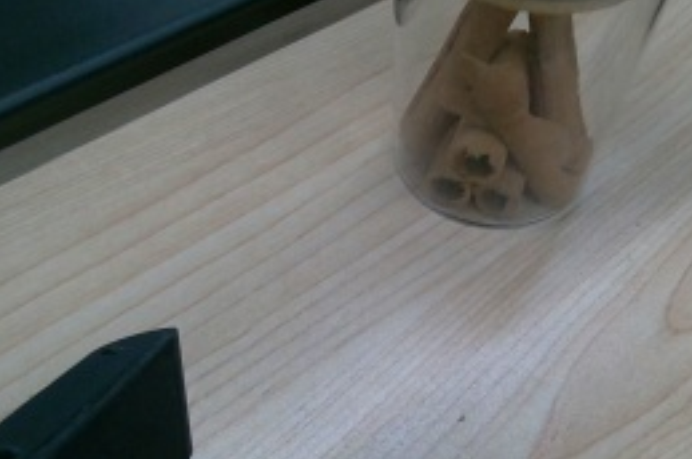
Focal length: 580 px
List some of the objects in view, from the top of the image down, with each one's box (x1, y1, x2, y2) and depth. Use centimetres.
- brown cinnamon stick: [529, 13, 590, 173], 12.1 cm
- brown cinnamon stick: [438, 117, 508, 184], 14.4 cm
- brown cinnamon stick: [425, 128, 473, 208], 15.8 cm
- brown cinnamon stick: [473, 165, 526, 216], 15.4 cm

